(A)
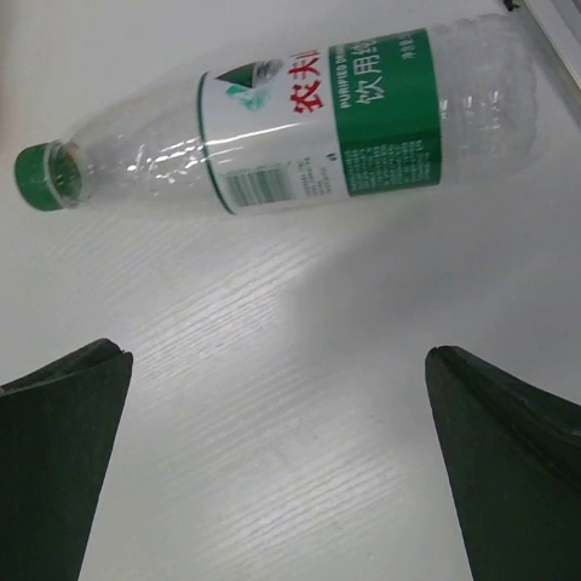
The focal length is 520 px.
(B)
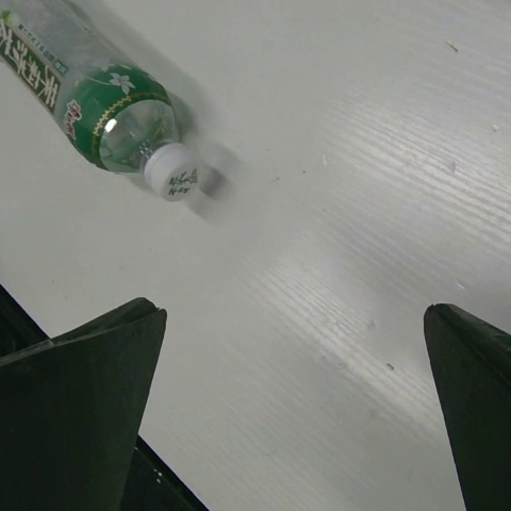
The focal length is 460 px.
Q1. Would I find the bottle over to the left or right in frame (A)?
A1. Right

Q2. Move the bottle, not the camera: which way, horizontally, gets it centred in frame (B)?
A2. Right

